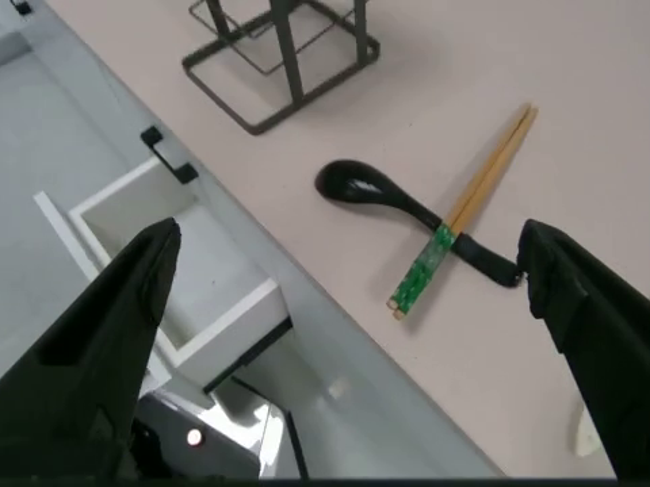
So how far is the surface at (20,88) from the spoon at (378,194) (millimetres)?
1678 mm.

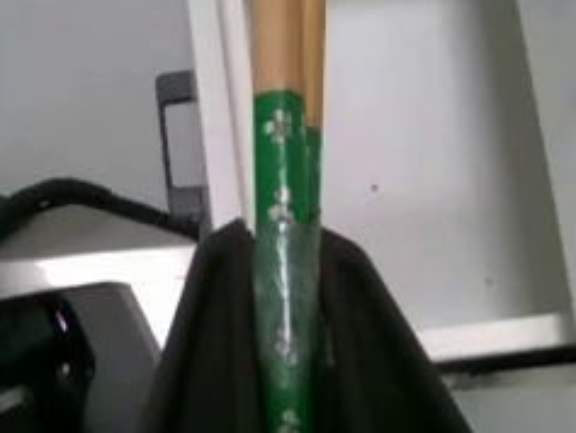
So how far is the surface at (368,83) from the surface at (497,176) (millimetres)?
124 mm.

